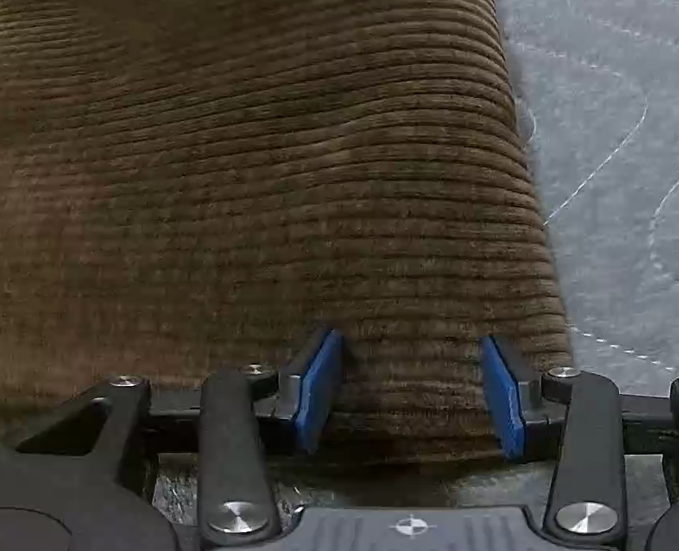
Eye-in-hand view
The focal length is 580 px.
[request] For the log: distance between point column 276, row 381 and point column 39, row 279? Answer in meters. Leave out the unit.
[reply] 0.158
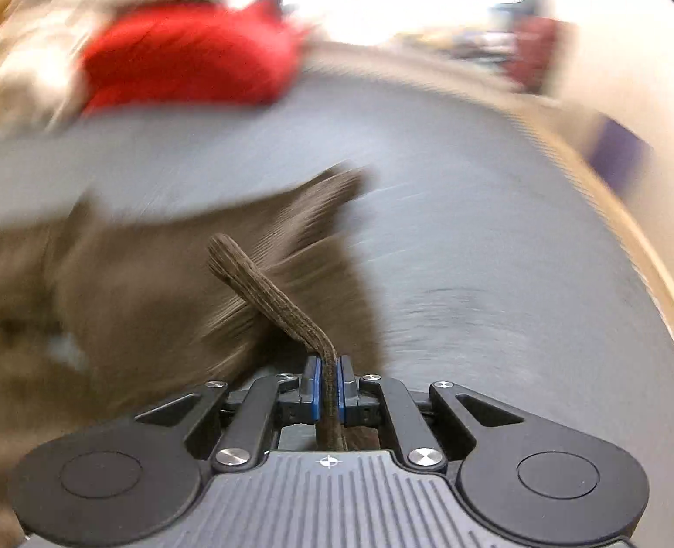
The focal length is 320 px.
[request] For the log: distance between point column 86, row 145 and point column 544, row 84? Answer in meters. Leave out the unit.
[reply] 1.558
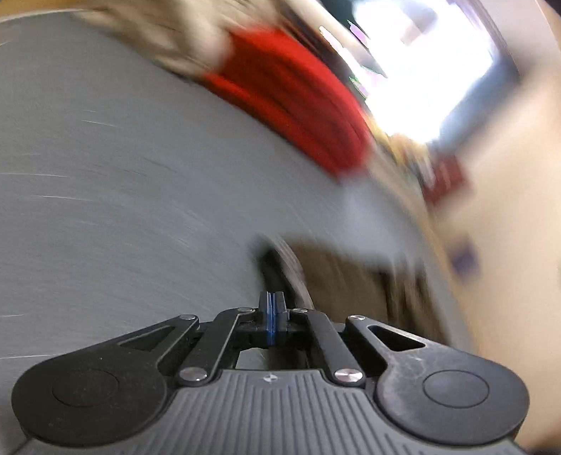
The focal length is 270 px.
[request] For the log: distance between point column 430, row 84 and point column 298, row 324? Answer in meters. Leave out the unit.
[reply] 2.412
